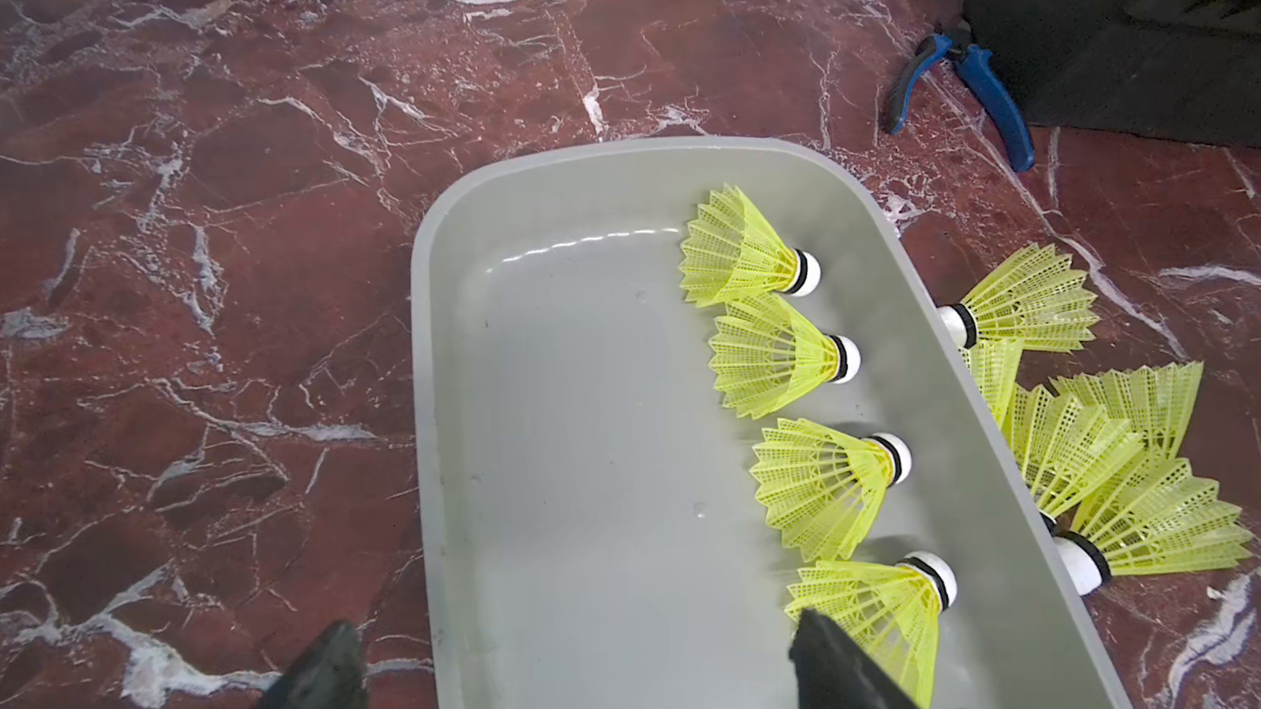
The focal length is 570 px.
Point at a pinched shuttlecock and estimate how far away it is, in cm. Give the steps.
Pixel: (740, 262)
Edges: (702, 307), (773, 229)
Size in the image = √((773 - 702)² + (307 - 229)²) = 105 px
Real size ≈ 5.6 cm
Depth = focal length · real size / size in the image = 570 · 5.6 / 105 = 30.4 cm
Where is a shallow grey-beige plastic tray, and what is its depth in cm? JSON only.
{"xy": [610, 568], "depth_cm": 27.5}
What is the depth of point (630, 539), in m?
0.282
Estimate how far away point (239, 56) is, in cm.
39.1
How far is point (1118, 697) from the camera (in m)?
0.221
